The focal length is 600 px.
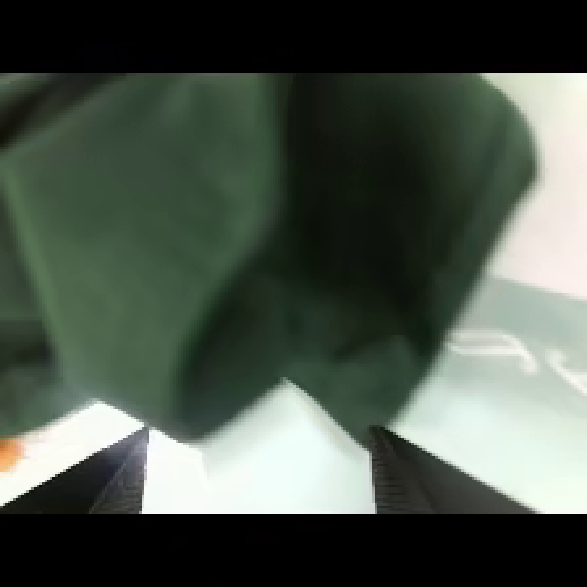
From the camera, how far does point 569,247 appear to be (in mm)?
148

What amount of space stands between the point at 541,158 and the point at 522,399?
62 millimetres

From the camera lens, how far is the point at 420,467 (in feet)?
0.522

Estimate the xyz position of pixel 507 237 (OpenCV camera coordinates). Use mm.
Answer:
(65, -23, 154)

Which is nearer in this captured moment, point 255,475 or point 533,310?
point 533,310

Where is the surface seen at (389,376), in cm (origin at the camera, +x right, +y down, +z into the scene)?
(4.0, 1.5, 17.7)

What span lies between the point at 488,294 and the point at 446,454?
0.048 meters

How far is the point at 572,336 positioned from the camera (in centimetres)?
15.1

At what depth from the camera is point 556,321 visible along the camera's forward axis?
0.499 feet

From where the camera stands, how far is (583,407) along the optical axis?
0.152m

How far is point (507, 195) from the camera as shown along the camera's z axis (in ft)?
0.497

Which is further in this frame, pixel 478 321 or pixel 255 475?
pixel 255 475

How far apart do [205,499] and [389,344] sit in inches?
3.87

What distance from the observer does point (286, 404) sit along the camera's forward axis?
20.1 cm

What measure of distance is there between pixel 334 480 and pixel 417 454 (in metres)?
0.037

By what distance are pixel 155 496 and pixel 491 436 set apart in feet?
0.438

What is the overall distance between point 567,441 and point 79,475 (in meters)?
0.125

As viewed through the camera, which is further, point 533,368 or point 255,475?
point 255,475

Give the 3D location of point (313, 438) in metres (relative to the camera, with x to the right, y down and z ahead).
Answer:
(0.019, 0.037, 0.197)

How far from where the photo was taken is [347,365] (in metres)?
0.181

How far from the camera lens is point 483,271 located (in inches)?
6.26
